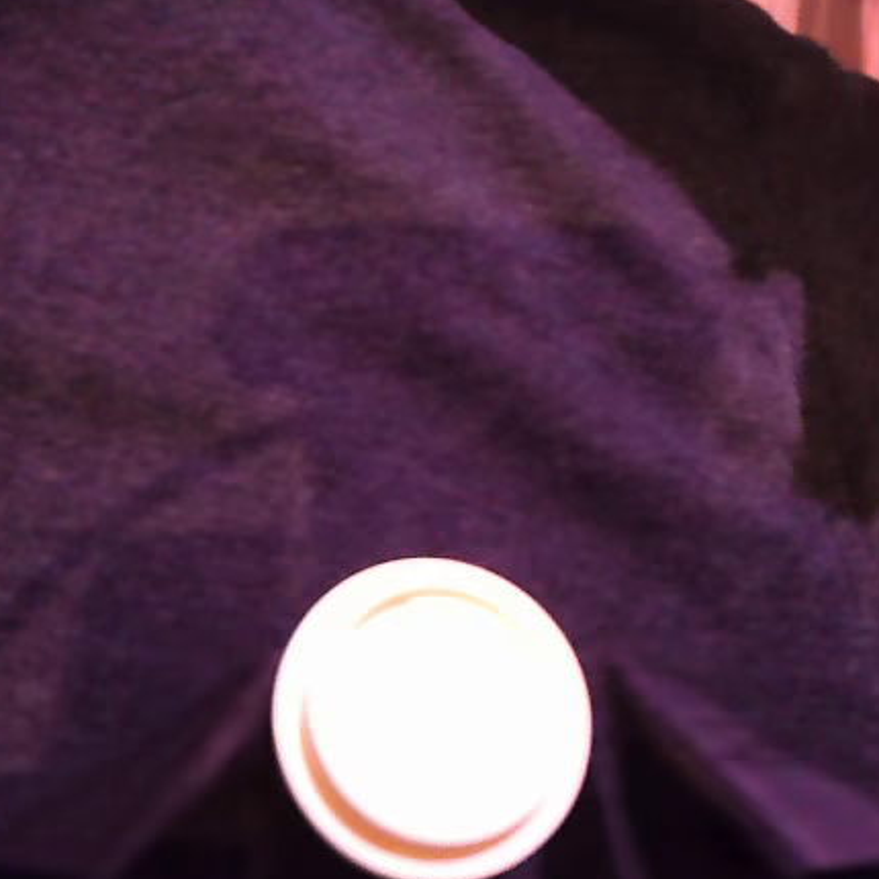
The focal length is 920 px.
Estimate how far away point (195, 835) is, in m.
0.093
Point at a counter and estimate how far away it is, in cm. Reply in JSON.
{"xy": [158, 281], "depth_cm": 16.4}
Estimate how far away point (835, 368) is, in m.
0.178
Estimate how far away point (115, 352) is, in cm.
15.8
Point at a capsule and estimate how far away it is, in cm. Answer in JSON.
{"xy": [432, 720], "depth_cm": 10.1}
